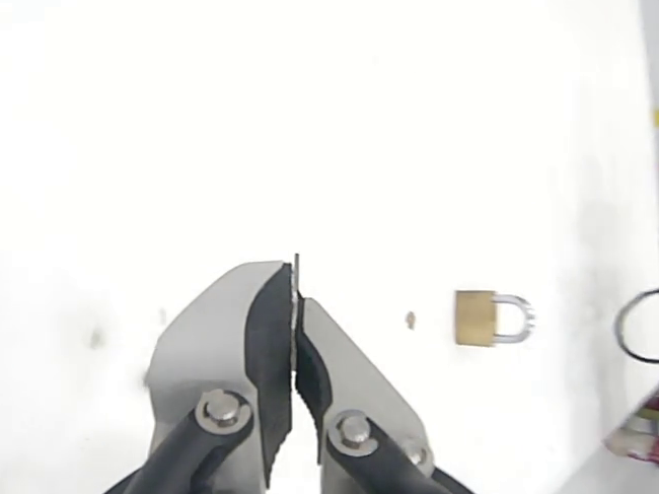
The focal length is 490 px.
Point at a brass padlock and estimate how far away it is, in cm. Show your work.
Position in the image: (473, 308)
Opposite edges: (494, 293), (494, 343)
Size in the image = 343 - 293 = 50 px
Actual size ~ 3.9 cm
Distance from the camera = focal length * actual size / size in the image = 490 * 3.9 / 50 = 38.2 cm
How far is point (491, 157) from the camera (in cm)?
42.4
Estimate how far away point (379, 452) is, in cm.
8.4
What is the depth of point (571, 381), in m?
0.529
